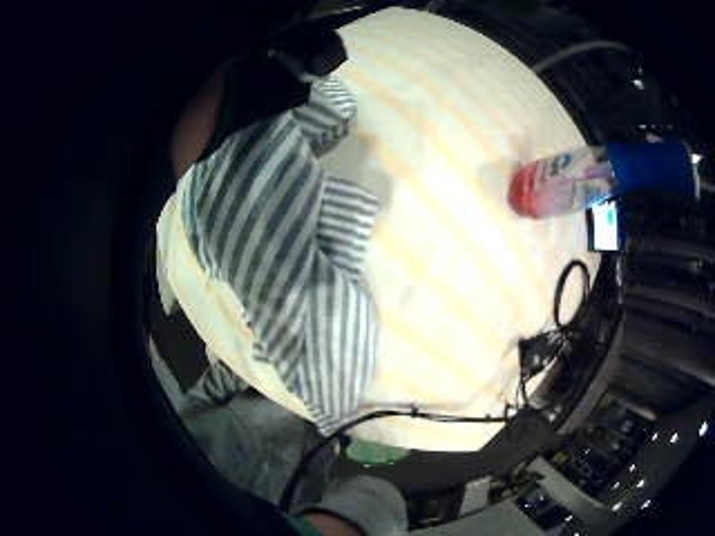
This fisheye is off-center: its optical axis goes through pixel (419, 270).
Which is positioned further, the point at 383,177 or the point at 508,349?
the point at 508,349

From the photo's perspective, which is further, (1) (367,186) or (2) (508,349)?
(2) (508,349)

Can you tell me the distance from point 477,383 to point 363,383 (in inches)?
7.42

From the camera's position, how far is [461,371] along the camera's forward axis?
0.235m

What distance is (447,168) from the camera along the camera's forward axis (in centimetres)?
20.1

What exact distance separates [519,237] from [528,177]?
0.087 m

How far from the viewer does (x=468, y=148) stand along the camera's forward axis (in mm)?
205

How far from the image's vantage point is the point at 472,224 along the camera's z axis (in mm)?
215

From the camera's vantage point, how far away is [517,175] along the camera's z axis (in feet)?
0.705

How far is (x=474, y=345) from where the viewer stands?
23.4cm

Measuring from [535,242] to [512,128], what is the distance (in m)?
0.201

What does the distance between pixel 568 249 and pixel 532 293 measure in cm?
13.4

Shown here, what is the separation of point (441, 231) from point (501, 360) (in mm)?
226

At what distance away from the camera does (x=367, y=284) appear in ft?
0.625

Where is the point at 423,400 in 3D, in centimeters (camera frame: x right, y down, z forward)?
(0.6, 19.2, 22.5)

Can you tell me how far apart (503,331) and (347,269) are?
23.1cm

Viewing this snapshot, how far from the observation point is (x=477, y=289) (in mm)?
225

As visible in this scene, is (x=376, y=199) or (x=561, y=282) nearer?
(x=376, y=199)

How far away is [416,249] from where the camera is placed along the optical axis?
7.88 inches

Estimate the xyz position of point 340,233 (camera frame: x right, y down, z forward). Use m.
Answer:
(-0.075, -0.036, 0.164)

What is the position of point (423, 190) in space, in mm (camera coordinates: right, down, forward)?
(5, -90, 197)
